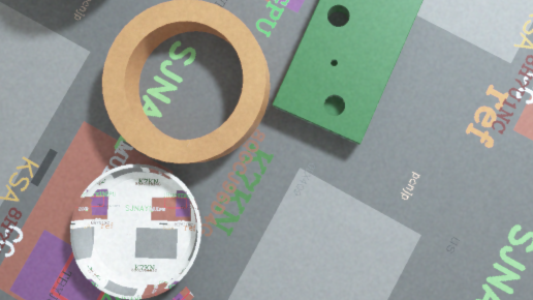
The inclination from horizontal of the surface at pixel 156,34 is 89 deg.
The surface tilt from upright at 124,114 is 90 deg.
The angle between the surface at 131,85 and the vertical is 0 deg.
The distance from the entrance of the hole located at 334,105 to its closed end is 0.3 inches.
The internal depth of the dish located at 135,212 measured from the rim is 0.4 inches.
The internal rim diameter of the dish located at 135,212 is 3.2 inches.
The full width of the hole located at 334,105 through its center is 0.5 inches.
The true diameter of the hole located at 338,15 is 0.6 inches.
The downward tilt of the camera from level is 83 deg.
